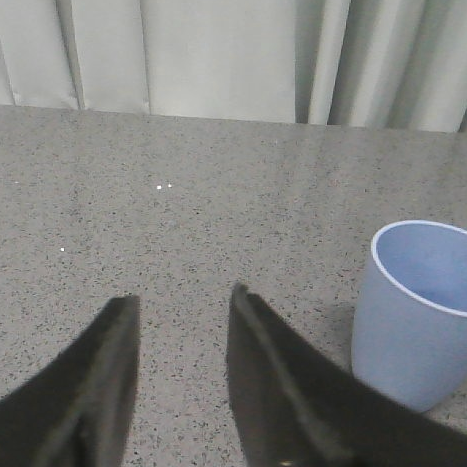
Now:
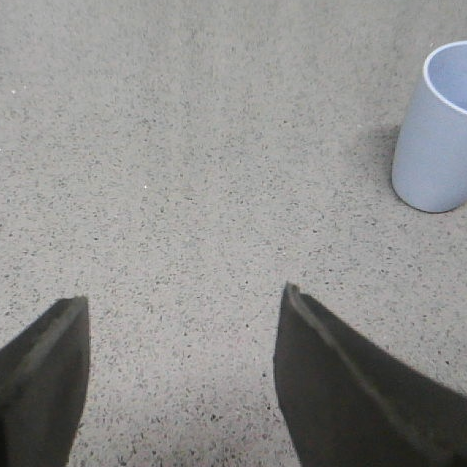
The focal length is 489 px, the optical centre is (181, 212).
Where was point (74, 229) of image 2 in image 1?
[199, 312]
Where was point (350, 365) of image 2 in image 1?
on the gripper
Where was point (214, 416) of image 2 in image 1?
out of view
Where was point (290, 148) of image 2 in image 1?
hidden
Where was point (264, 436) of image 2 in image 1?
out of view
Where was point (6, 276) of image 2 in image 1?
hidden
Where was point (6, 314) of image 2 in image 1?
hidden
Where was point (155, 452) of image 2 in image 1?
out of view
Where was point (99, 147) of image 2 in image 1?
[231, 245]
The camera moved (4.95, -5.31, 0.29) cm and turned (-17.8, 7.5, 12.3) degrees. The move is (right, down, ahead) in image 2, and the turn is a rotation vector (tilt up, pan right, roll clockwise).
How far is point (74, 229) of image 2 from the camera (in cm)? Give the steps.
In image 1: (199, 312)
Lens distortion: small
With the camera's turn undone = (199, 312) rotated by (17.8, -7.5, -12.3) degrees = (139, 160)
Shift in y = 160 - 229 = -69 px
Pixels from centre = 160 - 212 = -52 px
Depth = (focal length × move down - pixels from centre × move ahead) / shift = (489 × (-5.31) - (-52) × 0.29) / (-69) = (-2596.59 - (-15.08)) / (-69) = -2581.51 / (-69) = 37.4 cm
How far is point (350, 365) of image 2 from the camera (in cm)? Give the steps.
In image 1: it moves with the camera, so can't triangulate
Estimated depth ≈ 8.3 cm
